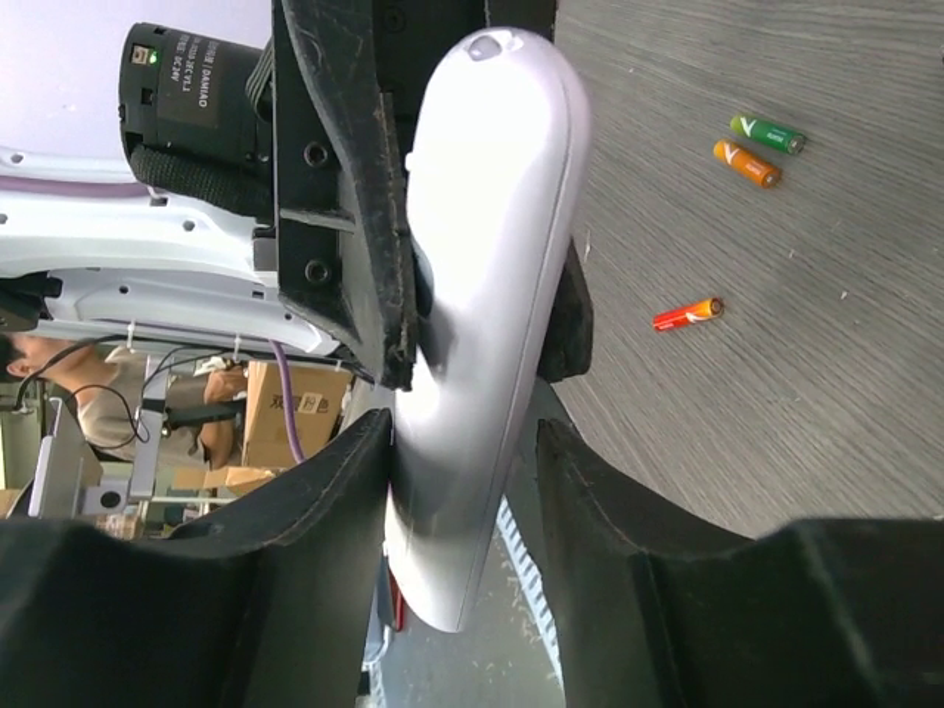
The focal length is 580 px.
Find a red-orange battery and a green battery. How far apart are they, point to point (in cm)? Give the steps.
Red-orange battery: at (710, 309), depth ≈ 30.0 cm
Green battery: at (761, 132), depth ≈ 28.4 cm
Difference in the image plane ≈ 8.9 cm
Depth difference = 30.0 - 28.4 = 1.6 cm
Straight-line distance = √(difference in the image plane² + depth difference²) = √(8.9² + 1.6²) = 9.0 cm
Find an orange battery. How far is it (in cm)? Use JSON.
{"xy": [761, 173], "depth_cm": 28.2}
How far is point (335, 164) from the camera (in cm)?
14.7
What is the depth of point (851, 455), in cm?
23.5
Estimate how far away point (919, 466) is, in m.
0.213
